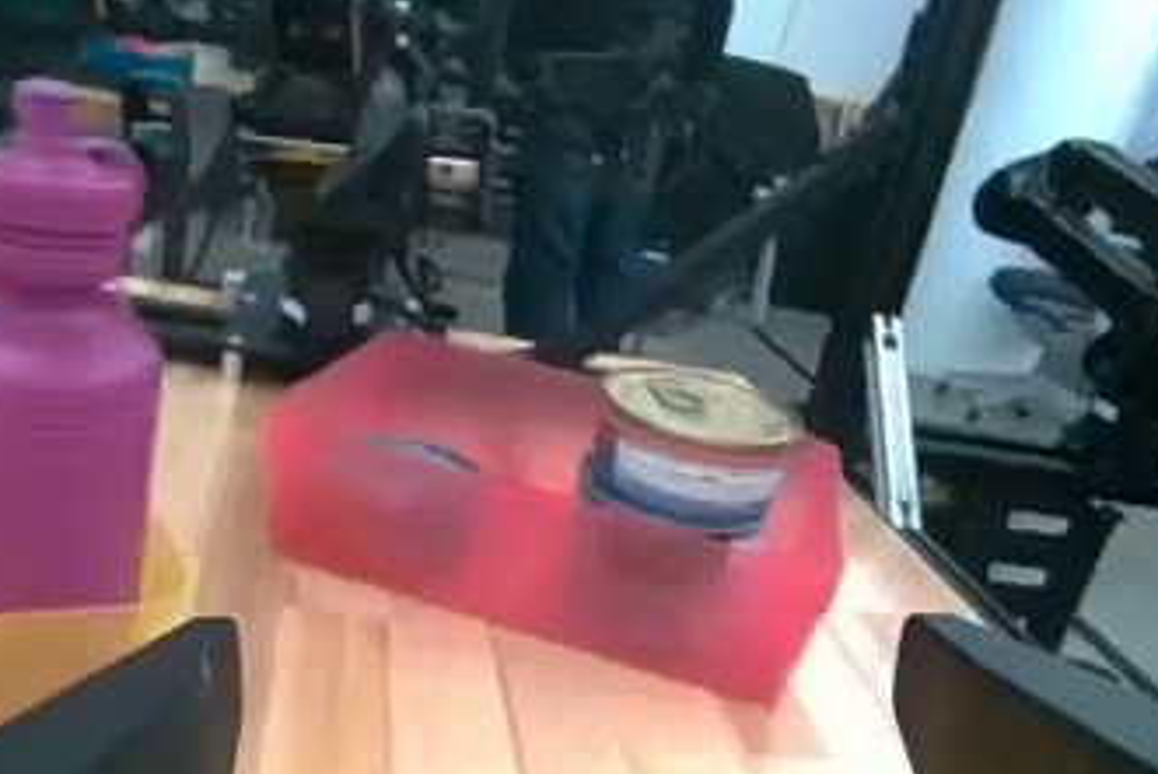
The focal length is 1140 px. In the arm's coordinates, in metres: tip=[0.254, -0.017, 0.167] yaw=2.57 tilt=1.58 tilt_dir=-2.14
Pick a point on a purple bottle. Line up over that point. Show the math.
Purple bottle: pixel (26, 358)
Spot straight below the gripper: below the image
Gap right in the image ≈ -0.128 m
Gap up in the image ≈ 0.192 m
Image right, in the arm's axes = (cos(yaw), sin(yaw)) = (cos(2.57), sin(2.57)) = (-0.841, 0.541)
Image up, in the arm's axes = (-sin(yaw), cos(yaw)) = (-0.541, -0.841)
Move = gap right · image right + gap up · image up = -0.128 · (-0.841, 0.541) + 0.192 · (-0.541, -0.841) = (0.004, -0.231) m
New position = tip + move = (0.254, -0.017) + (0.004, -0.231) = (0.258, -0.248) m
Length of the move = √(0.004² + (-0.231)²) = 0.231 m
Lined up before moving (within 0.02 m)? 0.231 ≥ 0.02, so no
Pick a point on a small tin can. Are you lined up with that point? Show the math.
Small tin can: pixel (694, 443)
Spot straight below the gripper: below the image
Gap right in the image ≈ 0.084 m
Gap up in the image ≈ 0.336 m
Image right, in the arm's axes = (cos(yaw), sin(yaw)) = (cos(2.57), sin(2.57)) = (-0.841, 0.541)
Image up, in the arm's axes = (-sin(yaw), cos(yaw)) = (-0.541, -0.841)
Move = gap right · image right + gap up · image up = 0.084 · (-0.841, 0.541) + 0.336 · (-0.541, -0.841) = (-0.252, -0.237) m
New position = tip + move = (0.254, -0.017) + (-0.252, -0.237) = (0.002, -0.254) m
Length of the move = √((-0.252)² + (-0.237)²) = 0.346 m
Lined up (within 0.02 m)? 0.346 ≥ 0.02, so no
